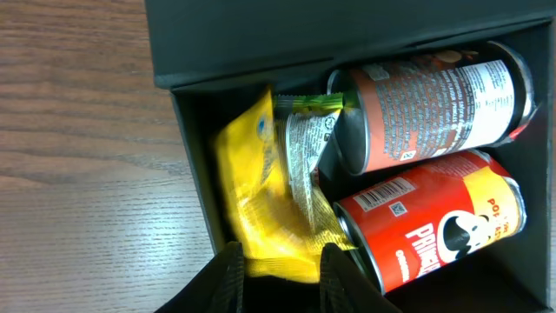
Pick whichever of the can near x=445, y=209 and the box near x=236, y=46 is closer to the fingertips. box
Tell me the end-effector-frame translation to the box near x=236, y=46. left 1.8 cm / up 6.1 cm / forward 6.1 cm
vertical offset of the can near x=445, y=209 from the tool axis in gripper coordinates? down 2.9 cm
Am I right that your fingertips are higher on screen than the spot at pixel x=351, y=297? yes
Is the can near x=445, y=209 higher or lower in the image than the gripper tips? higher
